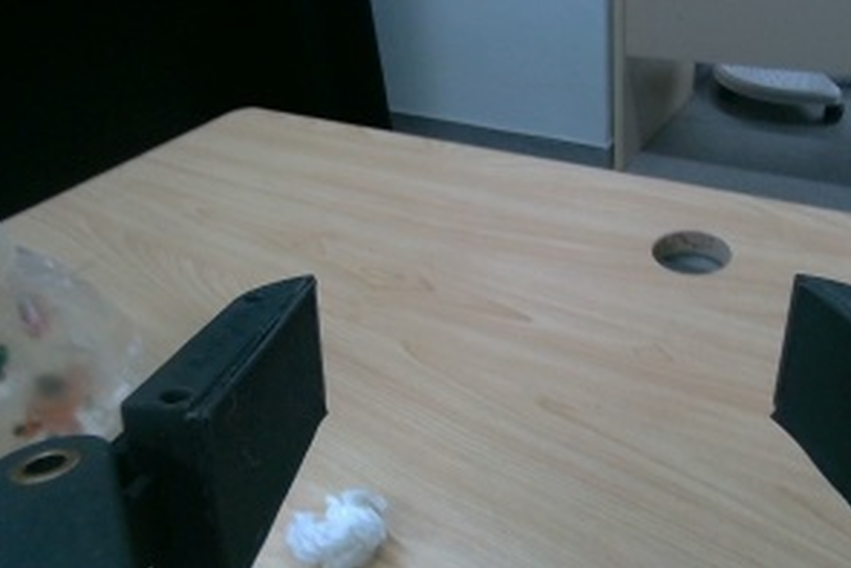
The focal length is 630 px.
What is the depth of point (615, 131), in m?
1.638
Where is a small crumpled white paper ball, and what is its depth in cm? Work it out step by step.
Location: (338, 531)
Endpoints: (295, 559), (388, 508)
Span in pixels = sqrt((388 - 295)**2 + (559 - 508)**2) = 106 px
Actual span ~ 4.0 cm
Distance = focal length * actual span / span in pixels = 630 * 4.0 / 106 = 23.8 cm
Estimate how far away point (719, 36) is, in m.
1.363
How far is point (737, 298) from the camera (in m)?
0.369
